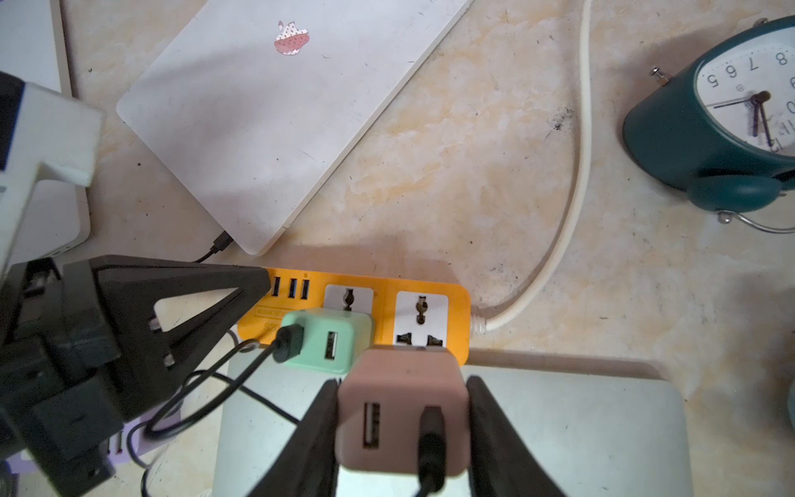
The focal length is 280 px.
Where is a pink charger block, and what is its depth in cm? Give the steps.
Pixel: (402, 413)
Endpoints: (338, 406), (468, 414)
Size in pixels = sqrt((468 - 338)^2 + (414 - 406)^2) = 130 px
Physical size ≈ 3.8 cm
Distance from the camera = focal length * physical size / size in pixels = 280 * 3.8 / 130 = 8.2 cm
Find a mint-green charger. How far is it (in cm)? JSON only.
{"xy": [322, 342], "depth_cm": 13.9}
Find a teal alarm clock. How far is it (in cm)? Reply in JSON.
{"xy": [709, 129], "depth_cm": 15.5}
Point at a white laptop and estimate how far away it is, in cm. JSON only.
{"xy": [266, 116], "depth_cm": 24.1}
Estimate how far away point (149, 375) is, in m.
0.133
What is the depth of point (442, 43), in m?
0.248
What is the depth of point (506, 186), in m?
0.218
